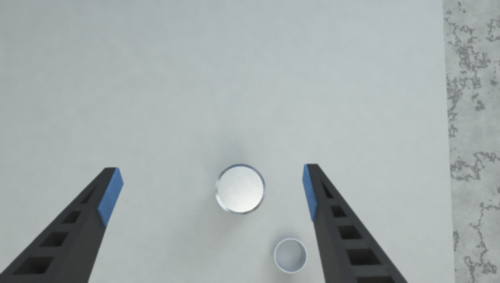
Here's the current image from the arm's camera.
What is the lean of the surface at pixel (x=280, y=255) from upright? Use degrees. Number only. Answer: 90
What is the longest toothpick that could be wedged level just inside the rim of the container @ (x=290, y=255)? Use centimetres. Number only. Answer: 4.7
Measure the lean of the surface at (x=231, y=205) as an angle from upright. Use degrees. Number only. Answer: 90
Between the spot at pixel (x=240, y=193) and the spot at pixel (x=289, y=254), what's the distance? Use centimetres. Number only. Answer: 17.1
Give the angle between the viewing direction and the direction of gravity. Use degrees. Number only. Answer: 11
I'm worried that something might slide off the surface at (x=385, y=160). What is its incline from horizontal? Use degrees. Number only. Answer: 0
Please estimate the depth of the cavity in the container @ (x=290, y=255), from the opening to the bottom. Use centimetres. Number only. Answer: 2.8
